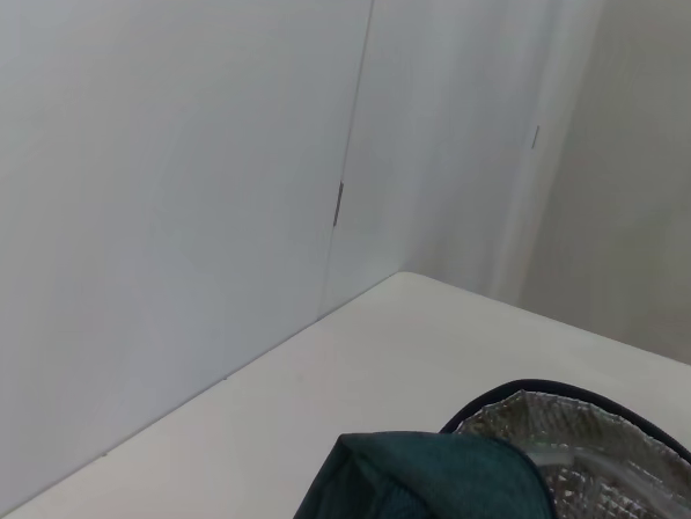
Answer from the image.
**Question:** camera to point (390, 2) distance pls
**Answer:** 599 millimetres.

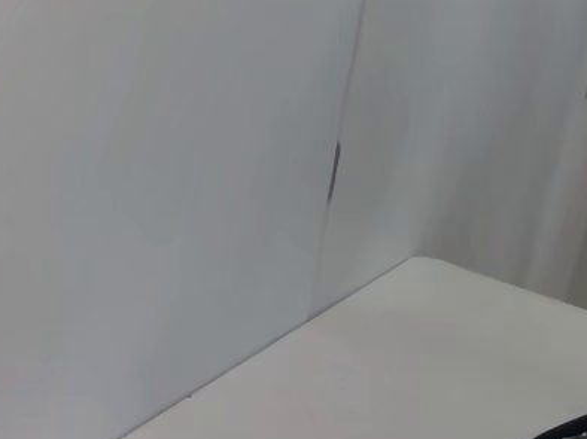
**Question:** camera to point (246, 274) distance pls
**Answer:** 584 millimetres.

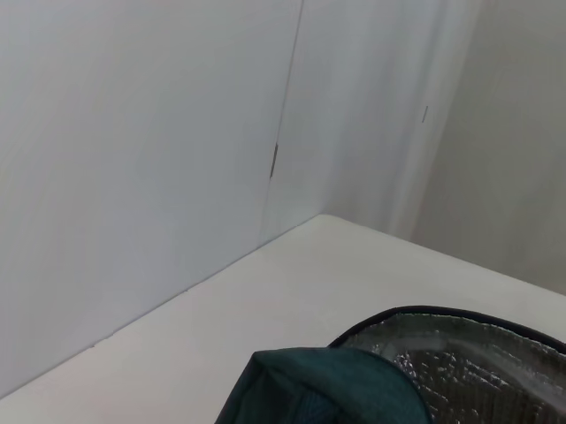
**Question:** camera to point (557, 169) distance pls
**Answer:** 1375 millimetres.

